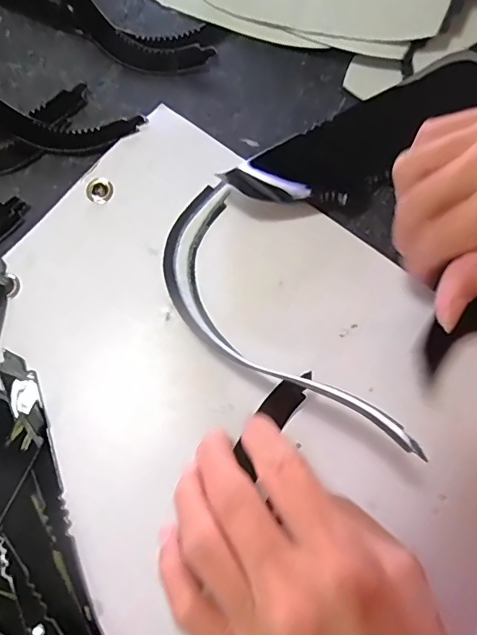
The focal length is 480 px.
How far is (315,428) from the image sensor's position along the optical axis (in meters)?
0.255

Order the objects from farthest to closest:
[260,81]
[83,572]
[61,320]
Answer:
1. [260,81]
2. [61,320]
3. [83,572]

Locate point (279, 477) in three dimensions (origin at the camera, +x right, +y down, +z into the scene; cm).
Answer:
(1.6, 6.1, 18.2)

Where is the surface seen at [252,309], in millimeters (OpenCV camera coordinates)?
(8, -4, 274)

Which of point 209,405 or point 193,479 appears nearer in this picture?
point 193,479

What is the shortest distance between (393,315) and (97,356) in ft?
0.548

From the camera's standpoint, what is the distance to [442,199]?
21.8 centimetres

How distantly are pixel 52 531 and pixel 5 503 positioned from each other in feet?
0.091

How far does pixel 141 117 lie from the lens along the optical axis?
0.311m

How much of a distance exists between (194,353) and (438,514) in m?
0.149

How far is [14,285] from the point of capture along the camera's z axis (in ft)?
0.899

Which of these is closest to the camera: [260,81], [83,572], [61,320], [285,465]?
[285,465]

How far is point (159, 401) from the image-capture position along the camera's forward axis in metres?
0.259

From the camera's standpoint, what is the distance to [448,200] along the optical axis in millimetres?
217

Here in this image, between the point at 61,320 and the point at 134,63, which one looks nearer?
the point at 61,320

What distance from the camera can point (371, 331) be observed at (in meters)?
0.269

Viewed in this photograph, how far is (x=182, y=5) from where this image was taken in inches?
13.51

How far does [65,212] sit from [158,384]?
121mm

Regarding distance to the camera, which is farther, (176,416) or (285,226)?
(285,226)

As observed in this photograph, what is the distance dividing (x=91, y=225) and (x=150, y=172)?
4.9 cm

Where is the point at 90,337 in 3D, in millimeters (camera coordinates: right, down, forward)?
(-84, 12, 268)

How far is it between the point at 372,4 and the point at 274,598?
0.334m

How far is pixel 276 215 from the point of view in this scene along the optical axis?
29.3 centimetres
